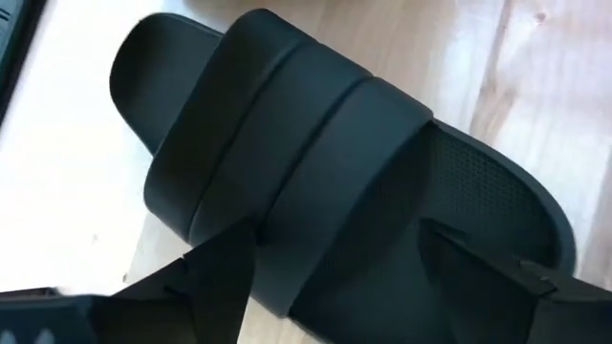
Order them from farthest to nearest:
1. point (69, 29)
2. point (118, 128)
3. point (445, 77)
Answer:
1. point (69, 29)
2. point (118, 128)
3. point (445, 77)

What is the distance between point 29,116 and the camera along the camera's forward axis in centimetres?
32.0

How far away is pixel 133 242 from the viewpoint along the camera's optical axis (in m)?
0.21

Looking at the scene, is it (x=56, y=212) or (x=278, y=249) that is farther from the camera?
(x=56, y=212)

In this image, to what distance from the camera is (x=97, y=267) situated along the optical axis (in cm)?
22.8

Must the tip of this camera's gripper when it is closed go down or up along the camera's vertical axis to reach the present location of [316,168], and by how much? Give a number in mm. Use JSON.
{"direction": "up", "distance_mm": 21}

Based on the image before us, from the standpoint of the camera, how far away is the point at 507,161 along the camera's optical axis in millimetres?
103

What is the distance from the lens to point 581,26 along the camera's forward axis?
0.12 meters

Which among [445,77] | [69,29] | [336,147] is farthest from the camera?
[69,29]

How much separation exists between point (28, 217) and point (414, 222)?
351 mm

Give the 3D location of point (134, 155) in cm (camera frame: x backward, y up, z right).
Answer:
(-22.9, 1.5, -13.0)

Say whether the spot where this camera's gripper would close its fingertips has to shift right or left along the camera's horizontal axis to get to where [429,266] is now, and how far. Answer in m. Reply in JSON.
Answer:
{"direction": "right", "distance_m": 0.028}

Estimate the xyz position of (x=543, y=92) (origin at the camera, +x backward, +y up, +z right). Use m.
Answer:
(-0.120, 0.032, 0.092)

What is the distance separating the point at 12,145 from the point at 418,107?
41.6 cm

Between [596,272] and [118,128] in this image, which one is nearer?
[596,272]

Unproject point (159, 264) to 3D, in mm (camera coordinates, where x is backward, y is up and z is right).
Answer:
(-199, -58, -97)

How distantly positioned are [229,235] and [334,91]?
5.8 cm

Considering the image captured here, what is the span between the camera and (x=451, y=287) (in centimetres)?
8.6

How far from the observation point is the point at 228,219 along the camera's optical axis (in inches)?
4.41

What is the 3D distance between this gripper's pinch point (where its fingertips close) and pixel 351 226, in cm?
0.6

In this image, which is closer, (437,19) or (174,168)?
(174,168)

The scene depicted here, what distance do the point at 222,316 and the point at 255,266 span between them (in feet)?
0.11

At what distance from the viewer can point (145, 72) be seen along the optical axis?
16.1 centimetres

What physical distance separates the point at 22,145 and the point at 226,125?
33.5cm

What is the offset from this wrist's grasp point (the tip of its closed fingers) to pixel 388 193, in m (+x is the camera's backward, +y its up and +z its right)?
(-0.002, 0.013, 0.019)

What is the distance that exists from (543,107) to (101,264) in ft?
0.92

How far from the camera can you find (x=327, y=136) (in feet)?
0.35
